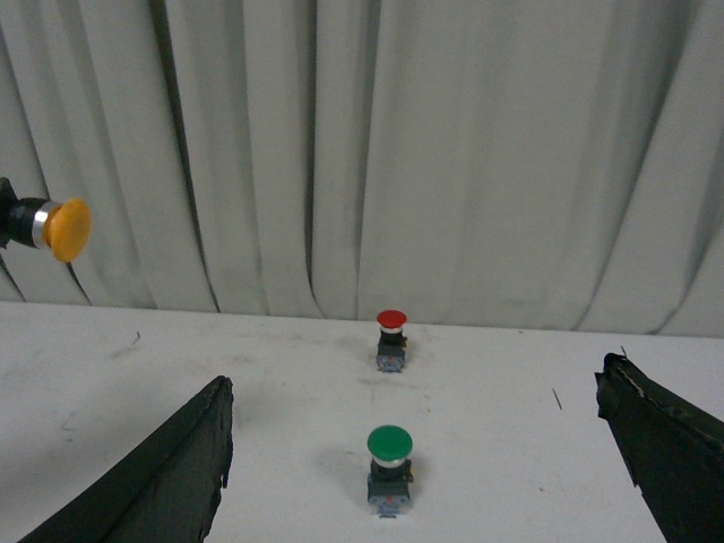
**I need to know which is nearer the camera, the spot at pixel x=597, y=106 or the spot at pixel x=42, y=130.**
spot at pixel x=597, y=106

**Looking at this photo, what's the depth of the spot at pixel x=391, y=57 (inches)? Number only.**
19.9

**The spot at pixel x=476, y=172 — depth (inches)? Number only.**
22.1

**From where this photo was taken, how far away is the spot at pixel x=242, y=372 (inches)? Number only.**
23.1

